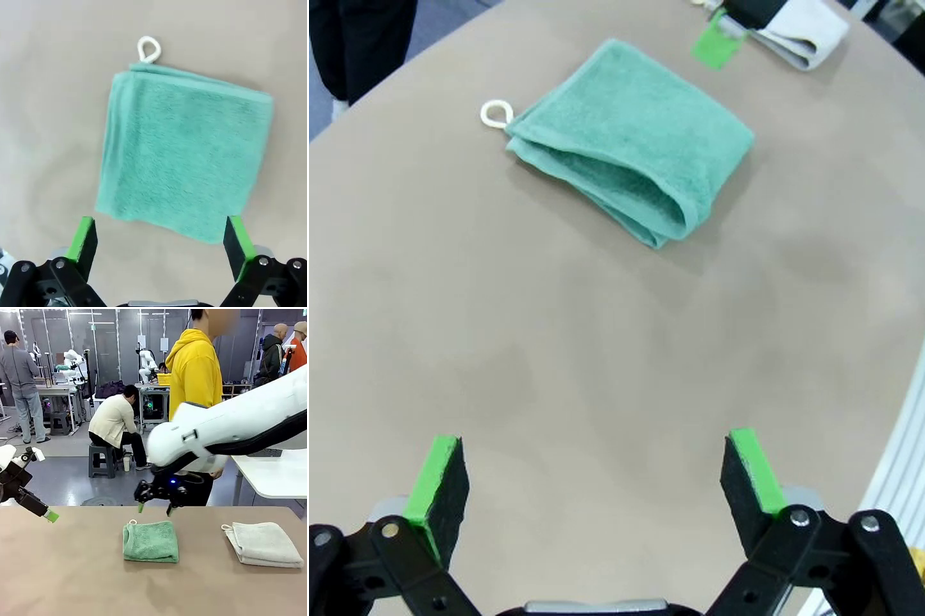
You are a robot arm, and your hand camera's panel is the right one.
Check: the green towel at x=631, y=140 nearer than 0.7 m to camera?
Yes
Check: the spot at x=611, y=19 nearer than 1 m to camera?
Yes
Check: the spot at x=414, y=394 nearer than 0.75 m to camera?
Yes
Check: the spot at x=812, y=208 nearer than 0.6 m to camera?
Yes
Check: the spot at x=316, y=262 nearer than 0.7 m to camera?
Yes
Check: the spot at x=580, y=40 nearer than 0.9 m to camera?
Yes
